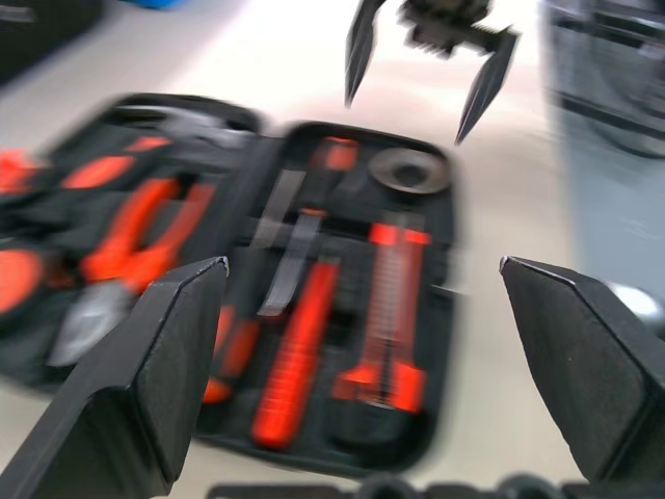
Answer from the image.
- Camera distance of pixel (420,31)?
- The camera sees pixel (420,31) at a depth of 301 millimeters.
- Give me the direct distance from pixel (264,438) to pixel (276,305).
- Pixel (264,438) and pixel (276,305) are 74 millimeters apart.
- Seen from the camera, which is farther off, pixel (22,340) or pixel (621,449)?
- Of pixel (22,340) and pixel (621,449), the one sitting further away is pixel (22,340).
